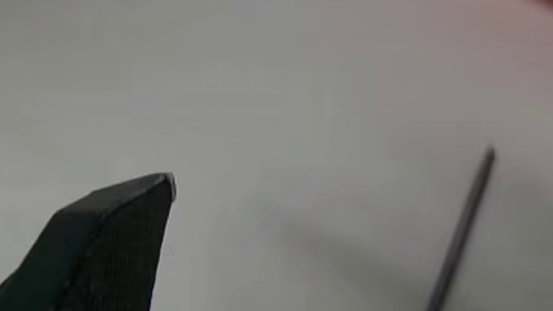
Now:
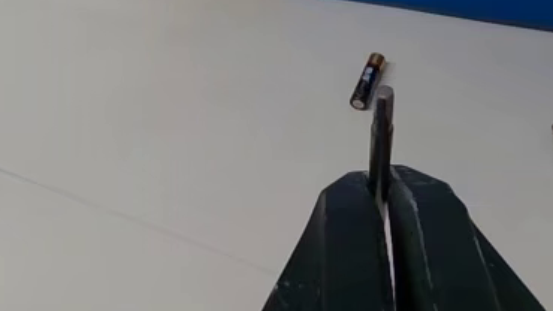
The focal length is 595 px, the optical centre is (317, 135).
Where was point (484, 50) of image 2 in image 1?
out of view
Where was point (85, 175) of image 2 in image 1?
out of view
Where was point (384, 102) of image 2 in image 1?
moved
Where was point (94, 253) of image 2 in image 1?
out of view
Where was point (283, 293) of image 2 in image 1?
on the gripper
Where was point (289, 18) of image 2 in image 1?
out of view
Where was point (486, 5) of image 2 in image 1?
out of view
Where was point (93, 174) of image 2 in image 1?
out of view
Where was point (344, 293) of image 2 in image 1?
on the gripper
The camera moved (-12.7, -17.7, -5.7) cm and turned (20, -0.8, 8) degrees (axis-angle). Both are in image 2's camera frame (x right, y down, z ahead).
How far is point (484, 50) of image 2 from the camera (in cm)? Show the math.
In image 1: out of view, so can't triangulate
Depth ≈ 47.5 cm
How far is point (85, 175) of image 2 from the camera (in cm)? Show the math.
In image 1: out of view, so can't triangulate
Depth ≈ 45.3 cm
